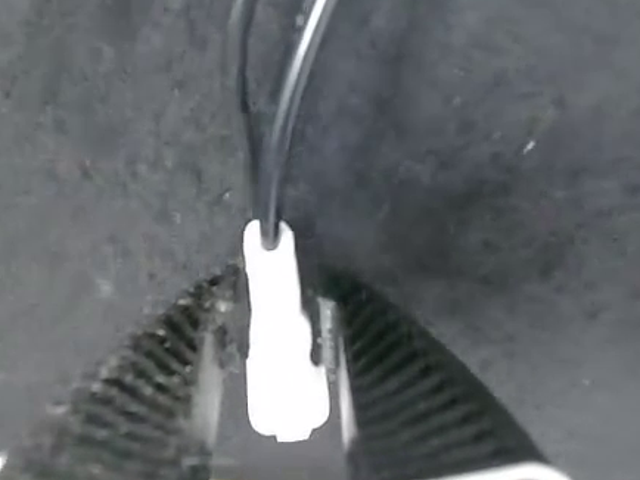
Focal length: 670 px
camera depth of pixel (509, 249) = 5 in
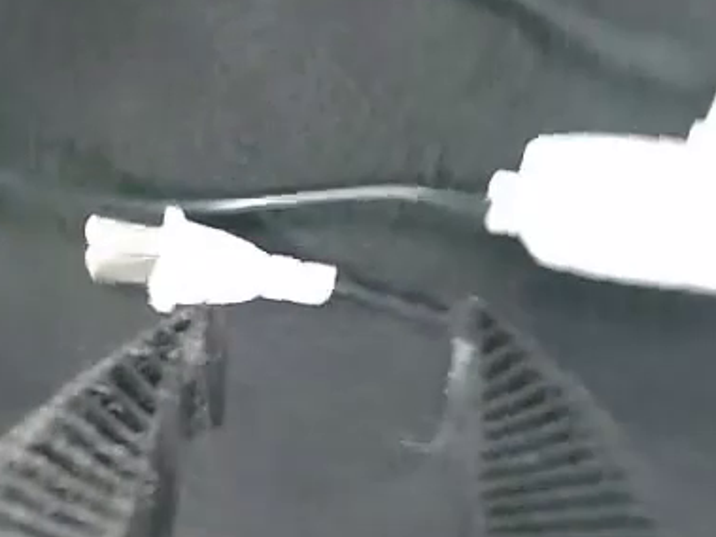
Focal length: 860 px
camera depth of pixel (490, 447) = 4 in
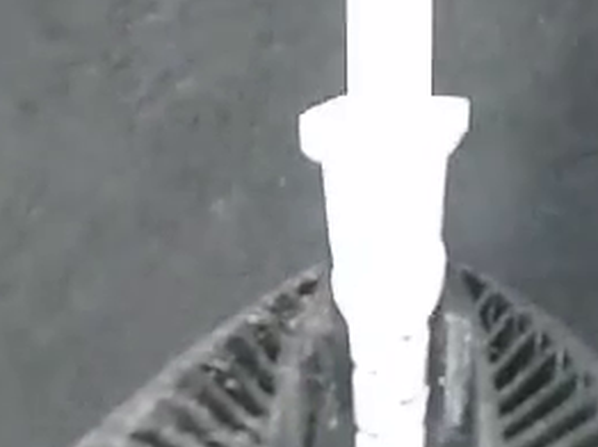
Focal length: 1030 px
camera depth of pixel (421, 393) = 5 in
